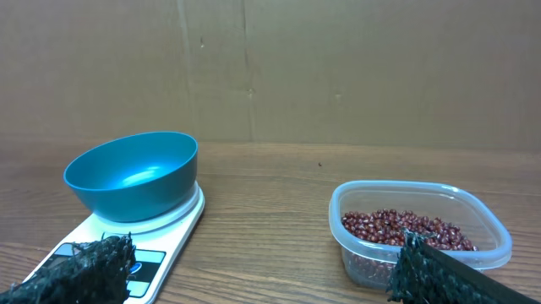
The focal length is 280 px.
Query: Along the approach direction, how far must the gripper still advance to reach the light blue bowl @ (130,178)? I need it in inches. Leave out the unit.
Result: 11.8
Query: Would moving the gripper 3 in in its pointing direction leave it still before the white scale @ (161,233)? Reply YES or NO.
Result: YES.
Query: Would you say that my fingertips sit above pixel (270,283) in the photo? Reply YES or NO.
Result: YES.
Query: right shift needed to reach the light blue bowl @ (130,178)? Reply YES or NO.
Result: NO.
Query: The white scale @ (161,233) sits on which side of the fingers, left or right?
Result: left
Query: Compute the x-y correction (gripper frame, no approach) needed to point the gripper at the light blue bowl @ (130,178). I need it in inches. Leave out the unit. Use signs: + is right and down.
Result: (-8.6, 5.8)
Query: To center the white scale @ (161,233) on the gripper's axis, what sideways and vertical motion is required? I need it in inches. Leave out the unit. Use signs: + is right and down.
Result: (-5.3, 6.5)
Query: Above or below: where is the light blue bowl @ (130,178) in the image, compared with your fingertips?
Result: Above.
